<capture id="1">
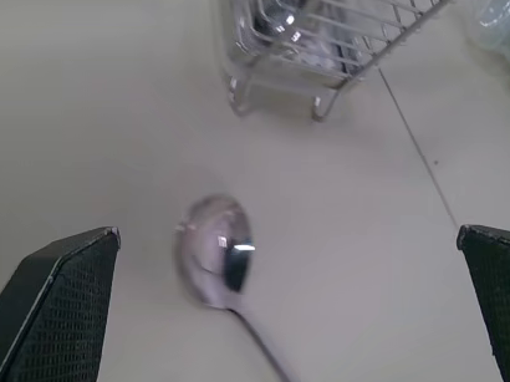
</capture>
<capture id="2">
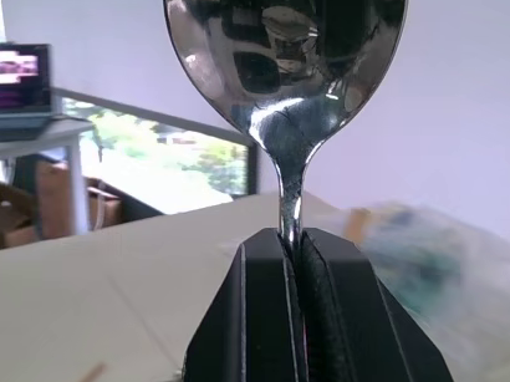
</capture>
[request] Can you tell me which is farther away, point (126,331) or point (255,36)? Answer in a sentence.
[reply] Point (126,331) is further away.
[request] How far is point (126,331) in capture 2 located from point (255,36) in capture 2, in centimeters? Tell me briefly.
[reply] About 44.6 cm apart.
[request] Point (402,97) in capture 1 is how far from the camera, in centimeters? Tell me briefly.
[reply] 37.5 cm.
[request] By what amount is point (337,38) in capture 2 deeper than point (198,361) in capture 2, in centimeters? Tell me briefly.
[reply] 4.1 cm behind.
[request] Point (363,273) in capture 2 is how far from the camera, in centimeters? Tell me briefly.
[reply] 7.8 cm.
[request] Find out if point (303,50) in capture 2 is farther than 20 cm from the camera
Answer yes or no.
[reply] no
